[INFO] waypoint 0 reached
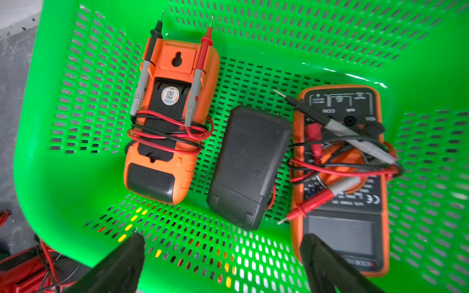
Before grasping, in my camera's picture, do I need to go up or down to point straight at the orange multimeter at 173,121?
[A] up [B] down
[A]
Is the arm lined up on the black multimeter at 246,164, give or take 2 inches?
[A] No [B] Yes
[B]
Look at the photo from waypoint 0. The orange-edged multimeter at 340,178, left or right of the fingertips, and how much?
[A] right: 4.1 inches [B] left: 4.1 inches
[A]
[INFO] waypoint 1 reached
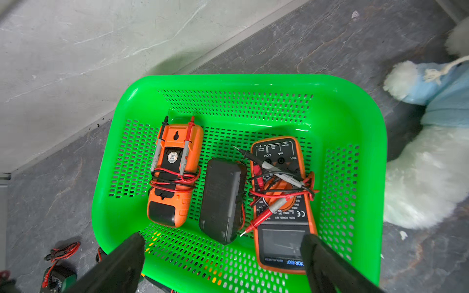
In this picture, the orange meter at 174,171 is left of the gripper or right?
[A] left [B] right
[A]
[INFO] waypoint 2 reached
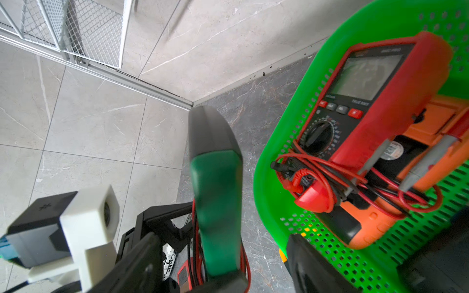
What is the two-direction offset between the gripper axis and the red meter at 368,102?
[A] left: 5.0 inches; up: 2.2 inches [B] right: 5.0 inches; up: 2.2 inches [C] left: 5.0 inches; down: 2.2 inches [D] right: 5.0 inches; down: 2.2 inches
[B]
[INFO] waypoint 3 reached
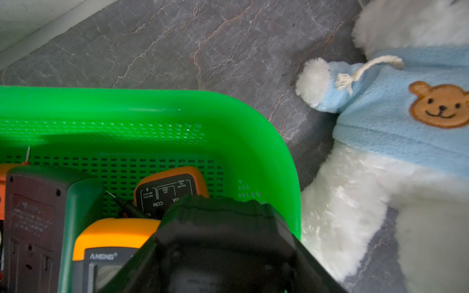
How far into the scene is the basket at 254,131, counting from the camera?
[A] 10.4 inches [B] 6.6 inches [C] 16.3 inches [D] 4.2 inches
[D]
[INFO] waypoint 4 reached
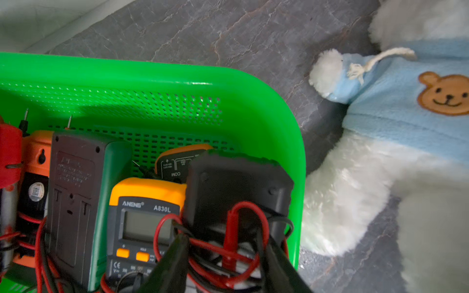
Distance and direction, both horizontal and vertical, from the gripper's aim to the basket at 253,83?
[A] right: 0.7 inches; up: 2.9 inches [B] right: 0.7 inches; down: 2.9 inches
[A]
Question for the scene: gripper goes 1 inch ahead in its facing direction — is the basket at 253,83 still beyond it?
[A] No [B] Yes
[B]
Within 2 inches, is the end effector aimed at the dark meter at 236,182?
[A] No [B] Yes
[B]
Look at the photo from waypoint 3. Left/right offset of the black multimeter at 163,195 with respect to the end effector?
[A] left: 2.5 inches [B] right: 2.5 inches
[A]
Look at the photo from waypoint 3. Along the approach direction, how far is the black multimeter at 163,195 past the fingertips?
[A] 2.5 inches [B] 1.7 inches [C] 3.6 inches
[A]
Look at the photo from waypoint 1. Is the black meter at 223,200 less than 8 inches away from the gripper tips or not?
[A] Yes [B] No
[A]
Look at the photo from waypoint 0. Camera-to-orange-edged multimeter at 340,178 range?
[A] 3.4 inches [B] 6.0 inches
[B]
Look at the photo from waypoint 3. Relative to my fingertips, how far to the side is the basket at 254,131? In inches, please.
right: 0.7 inches
